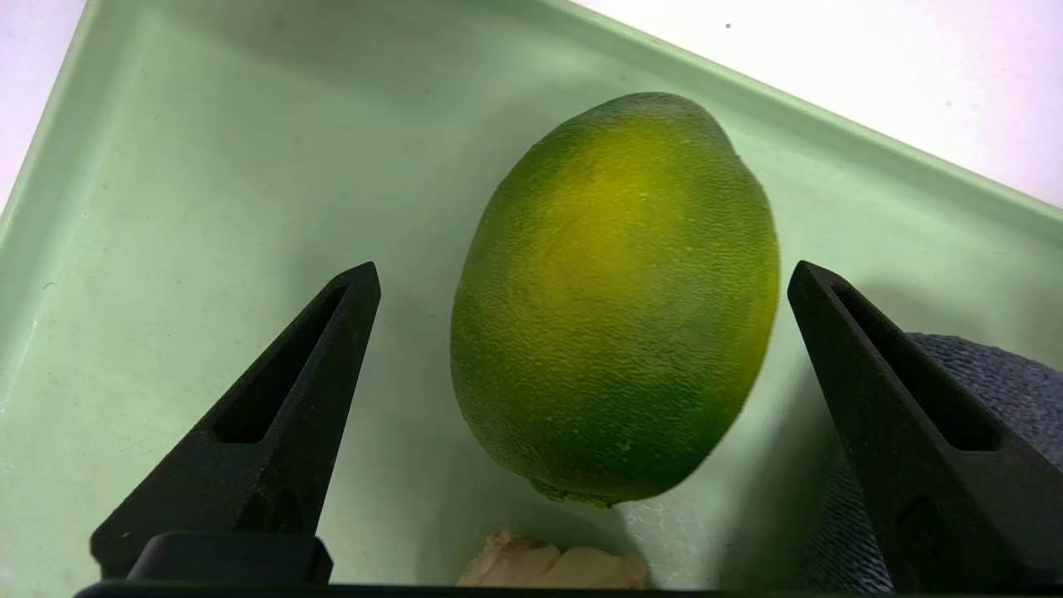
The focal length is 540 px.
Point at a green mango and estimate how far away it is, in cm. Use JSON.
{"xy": [614, 299], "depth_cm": 8.9}
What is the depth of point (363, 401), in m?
0.149
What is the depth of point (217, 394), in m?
0.150
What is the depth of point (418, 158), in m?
0.149
